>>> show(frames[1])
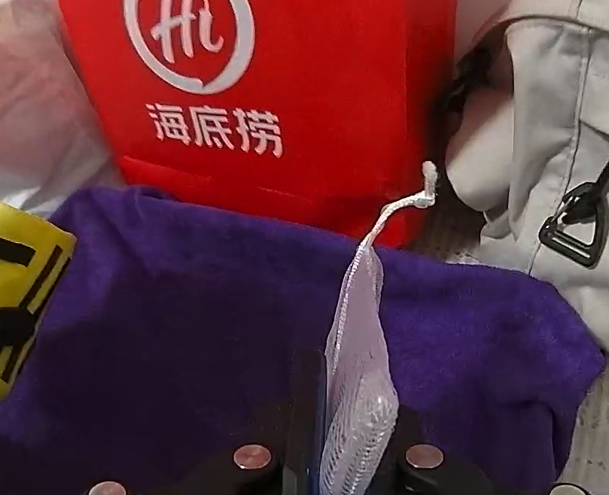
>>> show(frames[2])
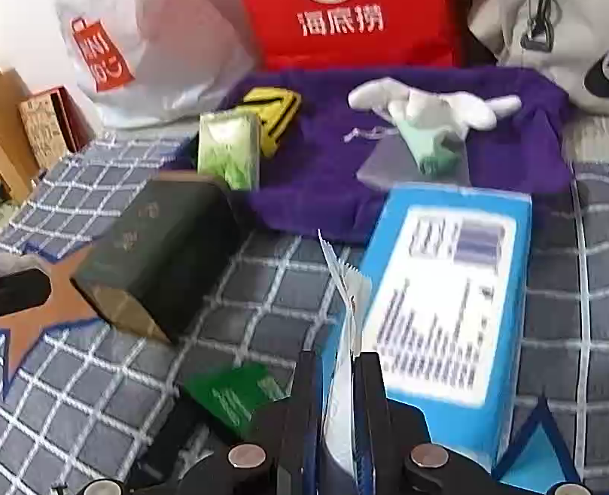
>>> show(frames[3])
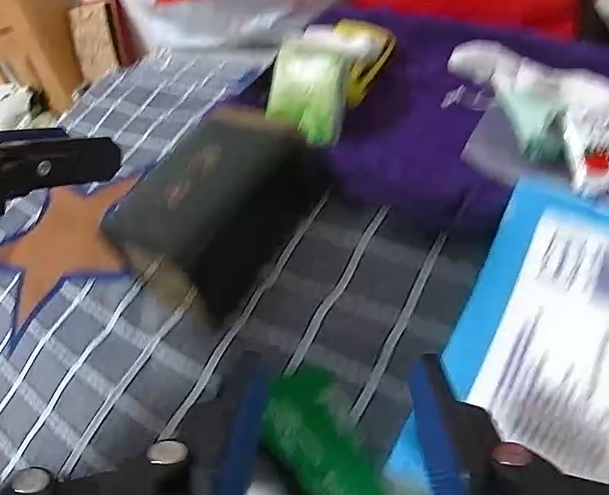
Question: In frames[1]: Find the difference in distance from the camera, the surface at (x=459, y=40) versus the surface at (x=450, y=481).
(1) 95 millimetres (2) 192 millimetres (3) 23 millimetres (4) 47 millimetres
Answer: (2) 192 millimetres

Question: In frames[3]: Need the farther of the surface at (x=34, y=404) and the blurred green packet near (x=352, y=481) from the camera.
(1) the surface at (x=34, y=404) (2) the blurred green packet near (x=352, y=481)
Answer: (1) the surface at (x=34, y=404)

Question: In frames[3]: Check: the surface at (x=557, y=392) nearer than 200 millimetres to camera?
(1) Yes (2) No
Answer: (1) Yes

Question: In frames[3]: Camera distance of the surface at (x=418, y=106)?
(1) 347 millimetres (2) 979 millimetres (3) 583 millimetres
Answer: (1) 347 millimetres

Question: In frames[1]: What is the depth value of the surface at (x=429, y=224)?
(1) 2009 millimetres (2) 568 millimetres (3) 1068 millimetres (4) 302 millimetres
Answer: (4) 302 millimetres

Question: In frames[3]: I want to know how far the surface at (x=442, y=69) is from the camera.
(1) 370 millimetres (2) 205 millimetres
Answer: (1) 370 millimetres

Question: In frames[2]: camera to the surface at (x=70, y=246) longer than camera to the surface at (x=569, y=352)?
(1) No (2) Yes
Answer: (2) Yes

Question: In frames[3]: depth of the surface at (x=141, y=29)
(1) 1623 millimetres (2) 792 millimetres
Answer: (2) 792 millimetres

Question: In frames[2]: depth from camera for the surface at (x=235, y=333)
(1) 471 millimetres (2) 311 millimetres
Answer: (2) 311 millimetres

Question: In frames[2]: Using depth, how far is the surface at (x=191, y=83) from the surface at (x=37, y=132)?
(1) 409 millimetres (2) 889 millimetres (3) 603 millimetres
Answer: (3) 603 millimetres

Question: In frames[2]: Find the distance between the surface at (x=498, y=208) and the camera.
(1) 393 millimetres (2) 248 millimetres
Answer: (2) 248 millimetres

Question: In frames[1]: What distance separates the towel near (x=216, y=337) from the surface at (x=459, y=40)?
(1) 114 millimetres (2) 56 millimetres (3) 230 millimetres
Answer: (3) 230 millimetres

